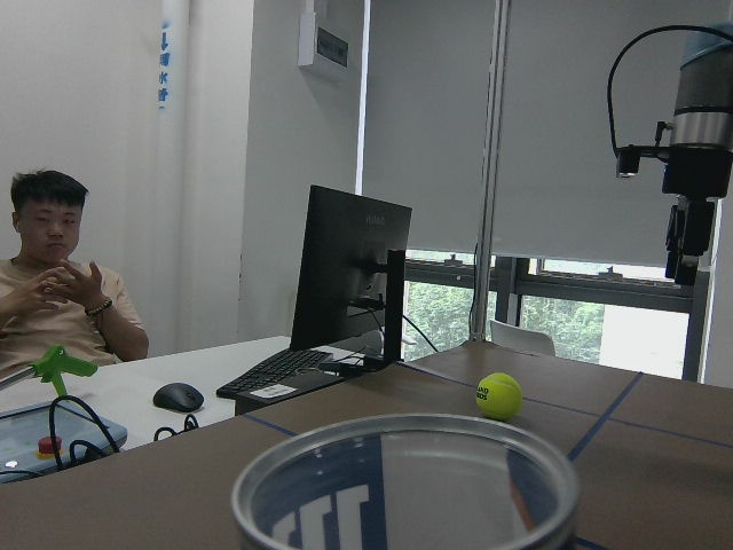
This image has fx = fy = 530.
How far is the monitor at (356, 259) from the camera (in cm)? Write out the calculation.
Actual size: about 31.2 cm
Opposite edges: (346, 338), (365, 197)
Apparent size = sqrt((365 - 346)^2 + (338 - 197)^2) = 142 px
Depth = focal length * actual size / apparent size = 530 * 31.2 / 142 = 116.5 cm
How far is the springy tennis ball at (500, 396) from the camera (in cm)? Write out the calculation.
Actual size: about 6.4 cm
Opposite edges: (477, 396), (521, 396)
Apparent size = 521 - 477 = 44 px
Depth = focal length * actual size / apparent size = 530 * 6.4 / 44 = 77.1 cm
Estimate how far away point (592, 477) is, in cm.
61.9
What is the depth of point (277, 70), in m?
2.431
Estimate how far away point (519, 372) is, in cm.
107.9
